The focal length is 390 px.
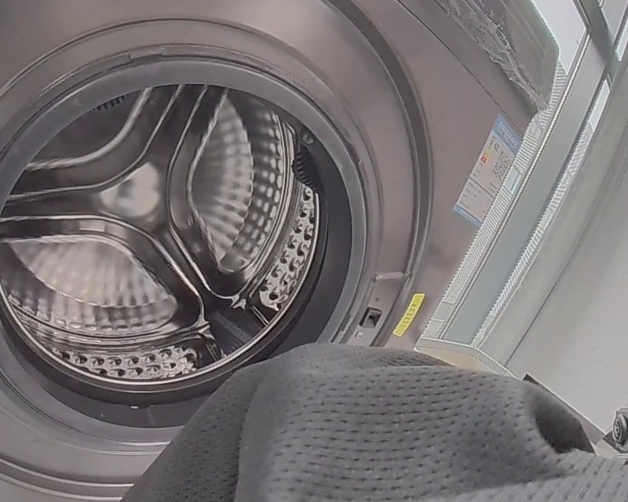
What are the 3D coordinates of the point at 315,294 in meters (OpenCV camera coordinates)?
(0.001, 0.043, 0.393)

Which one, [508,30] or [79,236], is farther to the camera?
[79,236]

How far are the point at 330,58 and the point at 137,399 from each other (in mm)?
338

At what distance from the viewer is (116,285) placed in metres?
0.525

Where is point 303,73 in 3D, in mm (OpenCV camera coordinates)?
(-6, -124, 267)

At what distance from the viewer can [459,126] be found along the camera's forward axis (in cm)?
35.3

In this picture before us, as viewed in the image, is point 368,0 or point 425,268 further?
point 425,268

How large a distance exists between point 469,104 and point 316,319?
0.250 m

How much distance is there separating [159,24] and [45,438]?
308mm

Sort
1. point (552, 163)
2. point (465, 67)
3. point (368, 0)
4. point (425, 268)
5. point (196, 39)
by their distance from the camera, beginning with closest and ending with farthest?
point (196, 39)
point (368, 0)
point (465, 67)
point (425, 268)
point (552, 163)

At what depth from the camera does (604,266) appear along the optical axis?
194.0cm

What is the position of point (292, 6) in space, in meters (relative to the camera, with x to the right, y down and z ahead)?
(-0.012, -0.161, 0.242)

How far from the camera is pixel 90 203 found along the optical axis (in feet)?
1.539

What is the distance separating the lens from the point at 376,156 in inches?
12.94

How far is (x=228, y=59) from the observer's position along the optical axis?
0.233m

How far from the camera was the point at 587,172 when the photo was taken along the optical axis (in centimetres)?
188.5

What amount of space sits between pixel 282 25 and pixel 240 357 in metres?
0.318

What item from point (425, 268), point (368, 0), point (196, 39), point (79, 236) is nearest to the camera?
point (196, 39)

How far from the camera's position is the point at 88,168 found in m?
0.451

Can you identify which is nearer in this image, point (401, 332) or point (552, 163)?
point (401, 332)

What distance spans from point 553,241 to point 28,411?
90.40 inches

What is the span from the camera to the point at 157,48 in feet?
0.684

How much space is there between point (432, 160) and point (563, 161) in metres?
1.912
